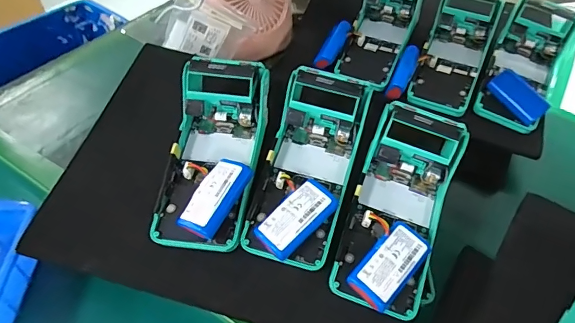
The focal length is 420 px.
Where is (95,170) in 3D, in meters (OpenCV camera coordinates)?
(-0.188, 0.008, 0.430)

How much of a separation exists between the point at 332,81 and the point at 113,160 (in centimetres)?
23.7

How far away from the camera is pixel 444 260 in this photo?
42.8 cm

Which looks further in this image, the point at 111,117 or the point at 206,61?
the point at 111,117

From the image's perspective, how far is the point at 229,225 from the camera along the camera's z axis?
36.2 cm

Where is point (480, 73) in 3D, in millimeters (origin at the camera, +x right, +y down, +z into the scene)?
(244, -112, 502)

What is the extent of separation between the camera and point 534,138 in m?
0.475

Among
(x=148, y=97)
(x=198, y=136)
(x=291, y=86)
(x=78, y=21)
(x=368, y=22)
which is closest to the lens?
(x=291, y=86)

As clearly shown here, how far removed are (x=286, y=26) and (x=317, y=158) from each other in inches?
12.45

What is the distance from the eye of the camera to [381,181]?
38.6cm

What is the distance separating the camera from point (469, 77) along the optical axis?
50.3 cm

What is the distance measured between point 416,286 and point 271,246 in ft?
0.404

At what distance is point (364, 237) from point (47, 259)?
12.07 inches

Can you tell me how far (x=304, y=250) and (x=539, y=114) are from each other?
321mm

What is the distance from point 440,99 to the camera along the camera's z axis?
19.38 inches

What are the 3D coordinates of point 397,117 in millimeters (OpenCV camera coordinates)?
(96, -39, 353)

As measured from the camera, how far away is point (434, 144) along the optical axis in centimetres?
38.9

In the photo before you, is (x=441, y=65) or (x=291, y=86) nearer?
(x=291, y=86)

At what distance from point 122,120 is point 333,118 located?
226 millimetres

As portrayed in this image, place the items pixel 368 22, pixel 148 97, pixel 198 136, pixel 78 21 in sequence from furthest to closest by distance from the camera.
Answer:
pixel 78 21
pixel 368 22
pixel 148 97
pixel 198 136

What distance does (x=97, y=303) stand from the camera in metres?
0.422

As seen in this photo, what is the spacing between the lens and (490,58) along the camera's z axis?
0.503 m

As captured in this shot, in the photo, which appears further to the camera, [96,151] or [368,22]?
[368,22]
